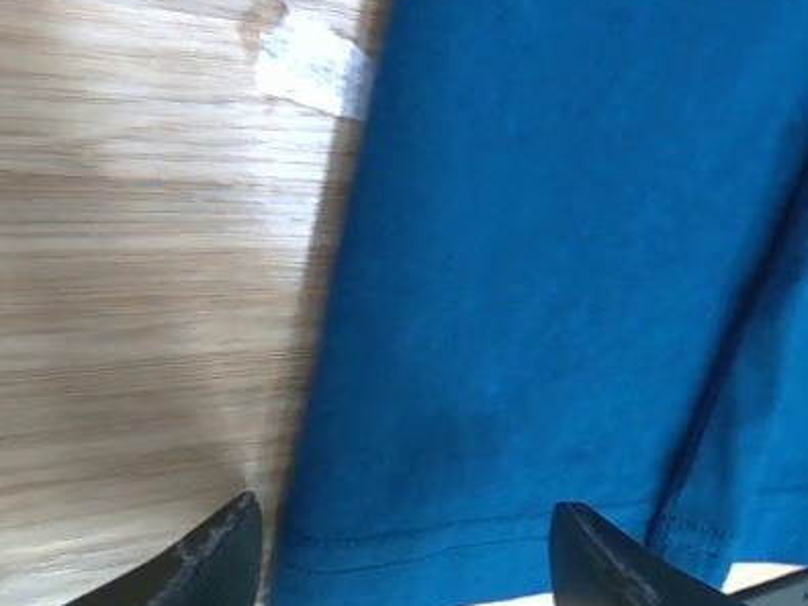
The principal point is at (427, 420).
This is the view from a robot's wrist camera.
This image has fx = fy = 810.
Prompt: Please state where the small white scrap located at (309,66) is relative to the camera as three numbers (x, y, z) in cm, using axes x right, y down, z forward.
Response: (-1.8, -5.3, 11.9)

